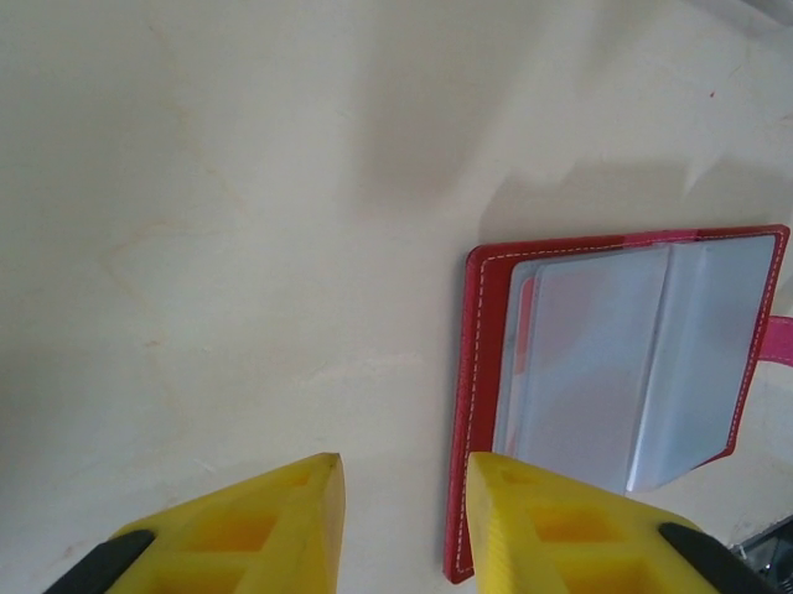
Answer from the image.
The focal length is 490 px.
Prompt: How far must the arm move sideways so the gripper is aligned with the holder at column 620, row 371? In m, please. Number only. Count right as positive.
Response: 0.069

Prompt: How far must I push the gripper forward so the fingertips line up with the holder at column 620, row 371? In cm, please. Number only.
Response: 6.0

